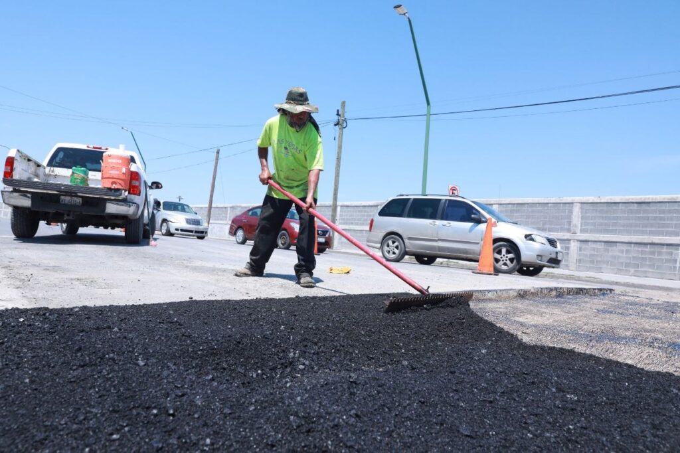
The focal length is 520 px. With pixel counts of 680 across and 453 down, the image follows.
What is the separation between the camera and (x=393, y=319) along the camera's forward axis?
3.43 m

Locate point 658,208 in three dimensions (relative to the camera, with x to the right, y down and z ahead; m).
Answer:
(9.13, -0.50, 14.88)

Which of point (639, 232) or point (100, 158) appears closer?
point (100, 158)

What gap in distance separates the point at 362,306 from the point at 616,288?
5.90m

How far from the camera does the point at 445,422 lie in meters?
2.01

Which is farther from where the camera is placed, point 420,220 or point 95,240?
point 420,220

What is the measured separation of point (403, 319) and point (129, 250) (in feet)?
18.8

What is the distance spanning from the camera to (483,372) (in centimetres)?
259

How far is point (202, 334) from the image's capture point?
2.65m

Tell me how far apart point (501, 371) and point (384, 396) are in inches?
30.6

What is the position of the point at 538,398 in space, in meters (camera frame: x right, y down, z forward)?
(0.88, 0.77, 2.31)

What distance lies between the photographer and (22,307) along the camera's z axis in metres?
2.89

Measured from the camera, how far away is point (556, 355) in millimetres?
3033

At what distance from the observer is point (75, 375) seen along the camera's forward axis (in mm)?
2004

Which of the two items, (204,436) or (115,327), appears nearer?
(204,436)

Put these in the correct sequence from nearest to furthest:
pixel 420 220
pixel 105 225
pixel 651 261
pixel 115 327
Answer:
1. pixel 115 327
2. pixel 105 225
3. pixel 420 220
4. pixel 651 261

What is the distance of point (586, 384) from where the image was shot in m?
2.53

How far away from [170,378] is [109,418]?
35 cm

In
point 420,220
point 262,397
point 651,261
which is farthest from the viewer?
point 651,261

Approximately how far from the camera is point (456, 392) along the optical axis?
2301mm

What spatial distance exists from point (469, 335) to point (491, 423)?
4.32 feet

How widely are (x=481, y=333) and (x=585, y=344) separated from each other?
69 cm

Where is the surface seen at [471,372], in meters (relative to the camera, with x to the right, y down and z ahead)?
(0.65, 0.73, 2.57)
